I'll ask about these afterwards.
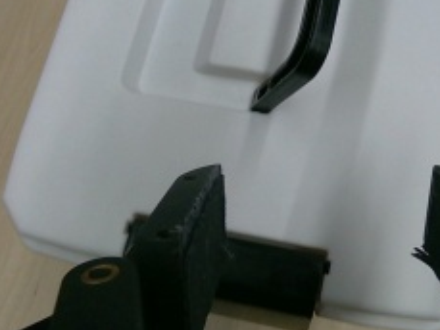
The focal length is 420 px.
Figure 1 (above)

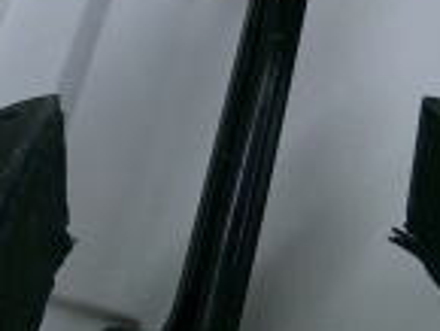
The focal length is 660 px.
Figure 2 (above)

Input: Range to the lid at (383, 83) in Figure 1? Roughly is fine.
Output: Its depth is about 15 cm.
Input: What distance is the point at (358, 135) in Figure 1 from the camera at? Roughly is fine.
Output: That's 14 cm.
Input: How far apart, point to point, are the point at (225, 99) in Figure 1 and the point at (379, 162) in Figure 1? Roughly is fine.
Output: roughly 6 cm
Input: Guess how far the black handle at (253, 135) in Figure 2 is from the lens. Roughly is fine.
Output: Roughly 11 cm from the viewpoint.
